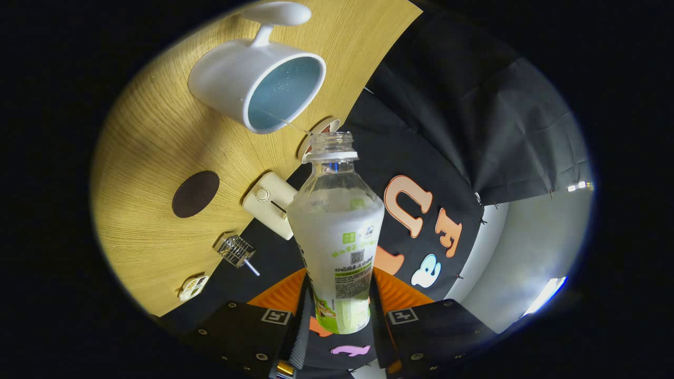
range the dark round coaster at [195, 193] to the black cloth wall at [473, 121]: 49.0 inches.
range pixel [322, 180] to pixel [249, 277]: 27.8 inches.
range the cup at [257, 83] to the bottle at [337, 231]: 4.0 inches.
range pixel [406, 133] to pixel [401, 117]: 5.3 inches.
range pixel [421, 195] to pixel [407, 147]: 13.6 inches.
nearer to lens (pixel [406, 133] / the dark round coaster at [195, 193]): The dark round coaster at [195, 193].
